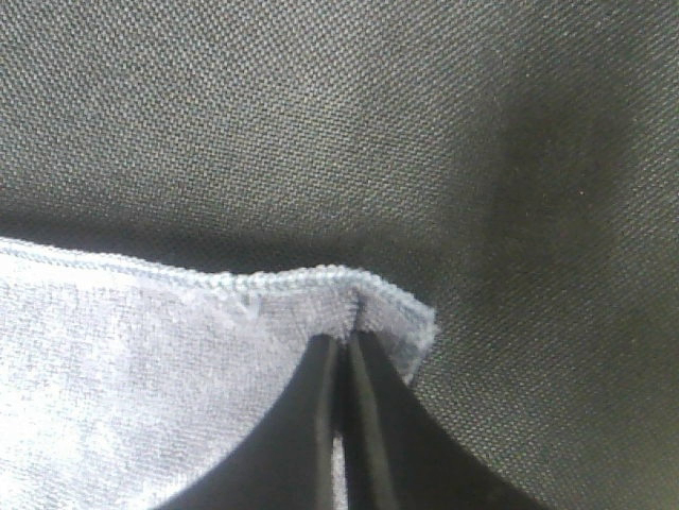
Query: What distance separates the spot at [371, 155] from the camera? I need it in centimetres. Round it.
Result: About 14cm
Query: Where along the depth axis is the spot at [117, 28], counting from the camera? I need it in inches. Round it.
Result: About 5in
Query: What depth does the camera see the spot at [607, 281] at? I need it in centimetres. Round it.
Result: About 15cm
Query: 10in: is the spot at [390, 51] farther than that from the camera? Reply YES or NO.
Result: NO
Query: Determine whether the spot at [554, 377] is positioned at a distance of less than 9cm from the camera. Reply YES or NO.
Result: NO
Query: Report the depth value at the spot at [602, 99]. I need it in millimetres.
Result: About 143mm
